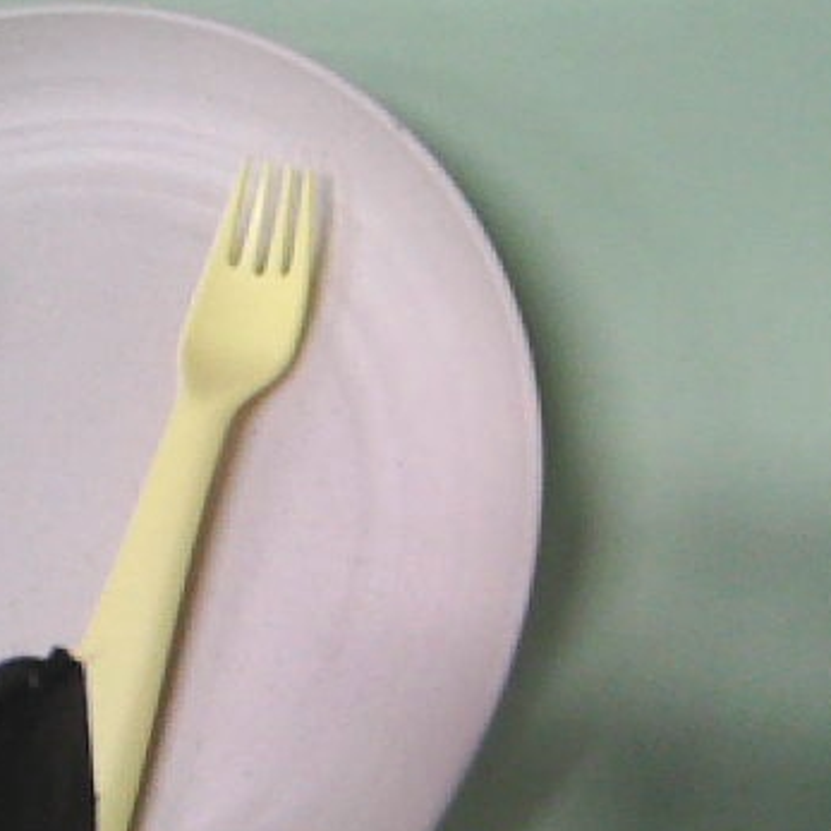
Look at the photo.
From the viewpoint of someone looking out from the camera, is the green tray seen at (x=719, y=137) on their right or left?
right

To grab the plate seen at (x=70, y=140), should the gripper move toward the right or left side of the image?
left

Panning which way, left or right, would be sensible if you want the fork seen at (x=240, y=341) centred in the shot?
left

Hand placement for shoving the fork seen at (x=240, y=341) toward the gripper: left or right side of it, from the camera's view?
left

